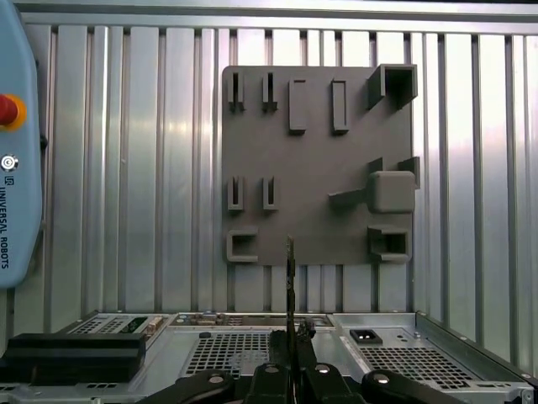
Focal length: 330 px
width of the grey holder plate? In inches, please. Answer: 7.9
